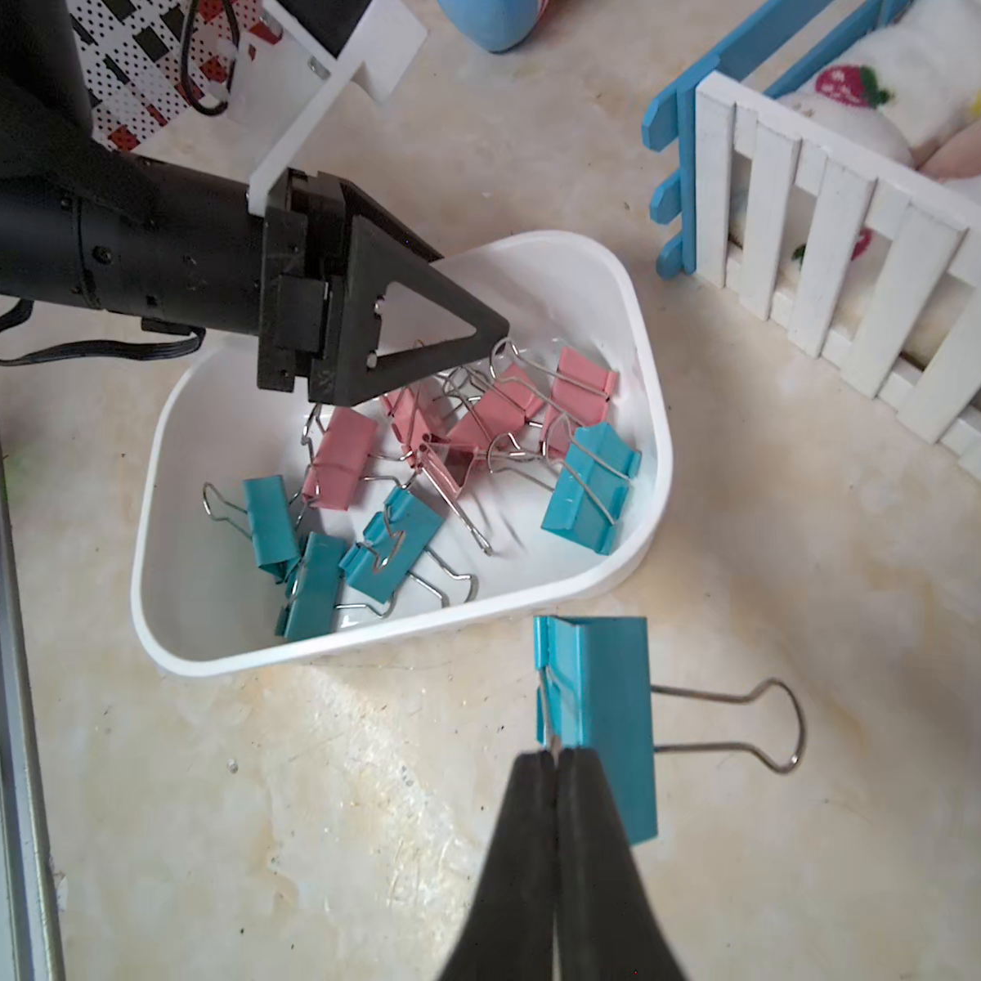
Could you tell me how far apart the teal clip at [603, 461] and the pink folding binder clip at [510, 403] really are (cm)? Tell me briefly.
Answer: It's about 6.3 cm.
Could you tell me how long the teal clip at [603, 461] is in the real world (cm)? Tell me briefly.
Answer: around 5.3 cm
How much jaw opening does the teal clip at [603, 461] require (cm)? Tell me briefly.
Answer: Around 3.2 cm across.
